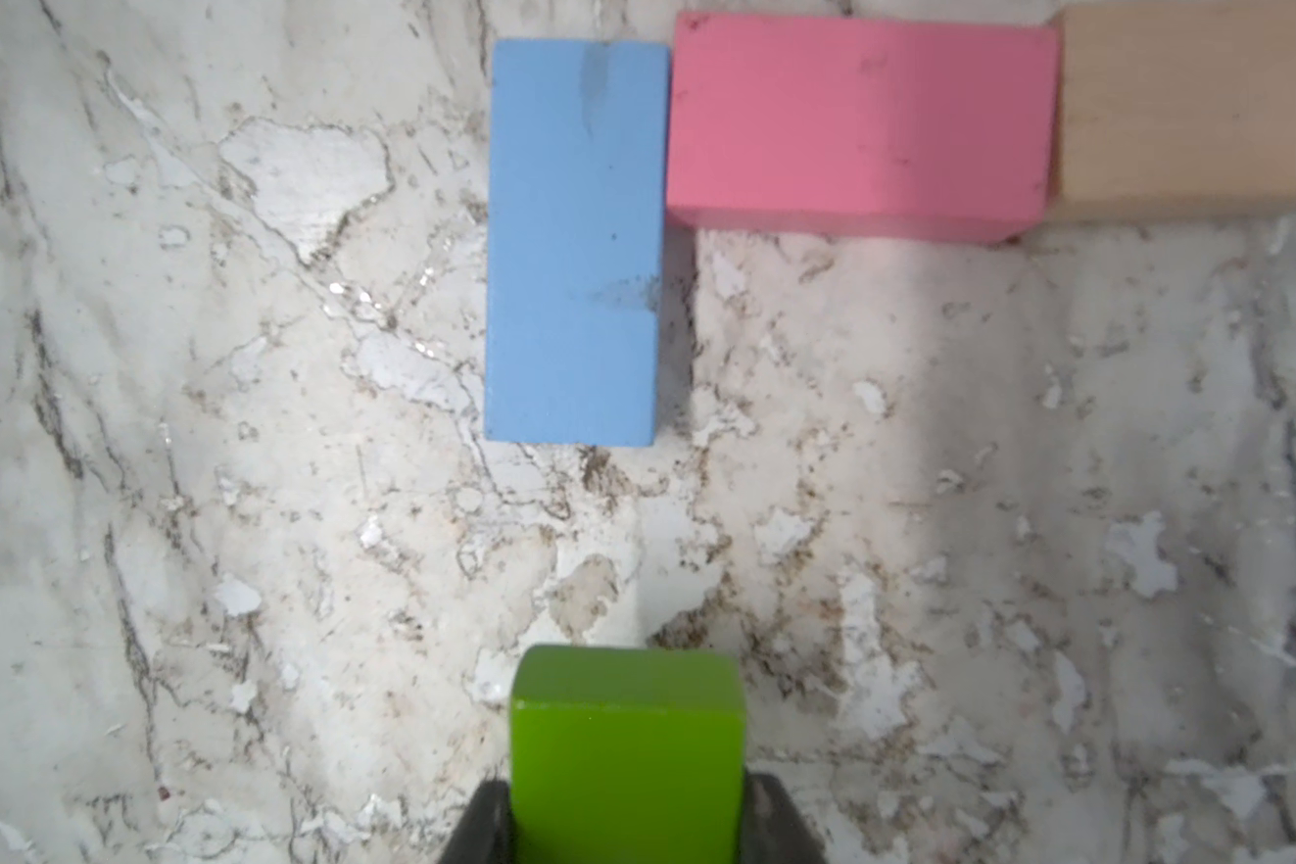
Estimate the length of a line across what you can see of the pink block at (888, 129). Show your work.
Actual size: about 6.2 cm
Edge pixels: (669, 119), (1053, 137)
Apparent size = sqrt((1053 - 669)^2 + (137 - 119)^2) = 384 px
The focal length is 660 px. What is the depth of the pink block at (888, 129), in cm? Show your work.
Depth = focal length * actual size / apparent size = 660 * 6.2 / 384 = 10.7 cm
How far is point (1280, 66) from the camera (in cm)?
10.5
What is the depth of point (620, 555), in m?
0.126
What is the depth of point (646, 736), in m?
0.081
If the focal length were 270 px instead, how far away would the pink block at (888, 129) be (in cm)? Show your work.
Depth = focal length * actual size / apparent size = 270 * 6.2 / 384 = 4.4 cm
